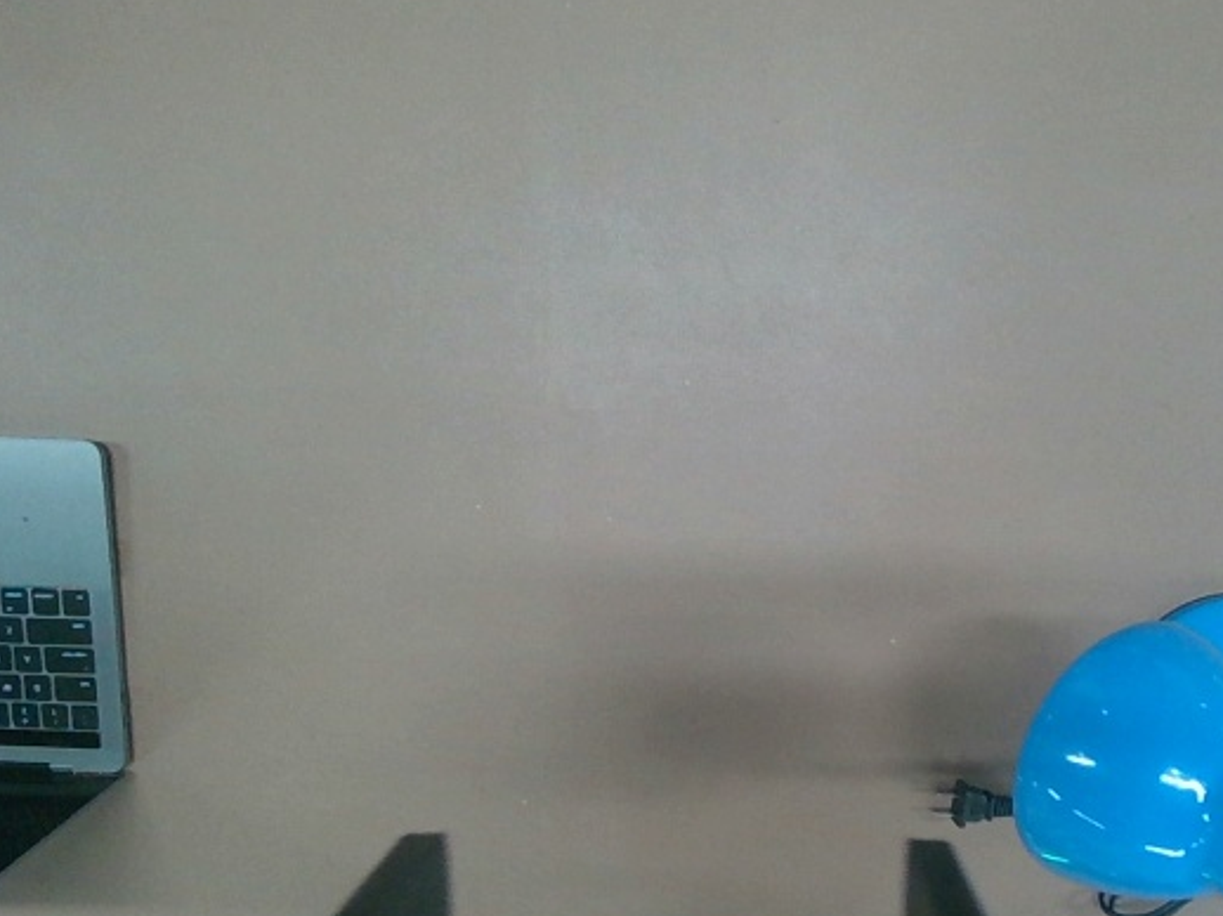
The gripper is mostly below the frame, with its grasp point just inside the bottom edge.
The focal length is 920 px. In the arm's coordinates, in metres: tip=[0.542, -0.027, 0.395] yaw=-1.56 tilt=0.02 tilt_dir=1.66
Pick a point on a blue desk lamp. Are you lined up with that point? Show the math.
Blue desk lamp: pixel (1176, 749)
Going straight down, the gripper lands at: (735, 561)
Error right in the picture ~ 0.164 m
Error up in the picture ~ -0.038 m
Picture right, in the arm's axes = (cos(yaw), sin(yaw)) = (cos(-1.56), sin(-1.56)) = (0.011, -1.000)
Picture up, in the arm's axes = (-sin(yaw), cos(yaw)) = (1.000, 0.011)
Move = error right * picture right + error up * picture up = 0.164 * (0.011, -1.000) + (-0.038) * (1.000, 0.011) = (-0.036, -0.164) m
Target = tip + move = (0.542, -0.027) + (-0.036, -0.164) = (0.506, -0.191) m
Length of the move = sqrt((-0.036)**2 + (-0.164)**2) = 0.168 m
Lined up (within 0.02 m)? 0.168 >= 0.02, so no
